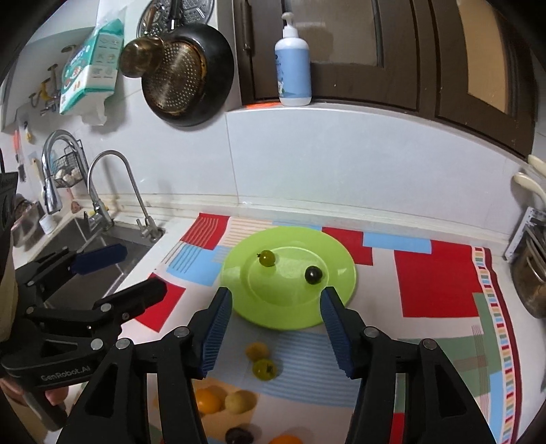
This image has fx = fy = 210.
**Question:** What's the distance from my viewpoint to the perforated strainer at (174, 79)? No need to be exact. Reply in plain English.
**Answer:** 268 millimeters or so.

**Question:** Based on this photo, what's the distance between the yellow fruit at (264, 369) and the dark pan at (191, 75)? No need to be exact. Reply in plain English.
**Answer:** That's roughly 448 millimeters.

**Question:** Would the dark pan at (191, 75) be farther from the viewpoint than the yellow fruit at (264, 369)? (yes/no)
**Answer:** Yes.

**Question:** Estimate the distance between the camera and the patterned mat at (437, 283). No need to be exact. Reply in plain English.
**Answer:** About 290 millimeters from the camera.

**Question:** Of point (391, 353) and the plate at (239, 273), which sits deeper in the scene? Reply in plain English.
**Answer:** It would be the plate at (239, 273).

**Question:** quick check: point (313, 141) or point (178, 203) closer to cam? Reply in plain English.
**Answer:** The nearer one is point (313, 141).

